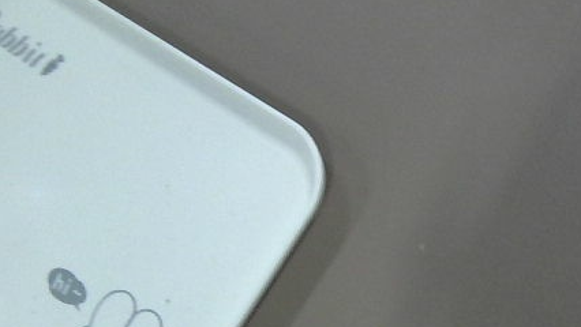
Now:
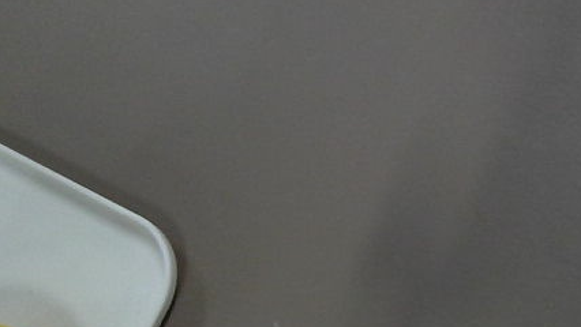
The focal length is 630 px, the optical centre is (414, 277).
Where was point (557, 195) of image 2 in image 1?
out of view
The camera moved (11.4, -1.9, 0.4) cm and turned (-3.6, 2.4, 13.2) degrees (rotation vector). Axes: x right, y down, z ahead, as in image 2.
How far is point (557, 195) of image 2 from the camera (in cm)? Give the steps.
Same point in image 1: out of view, so can't triangulate
Depth ~ 28.6 cm
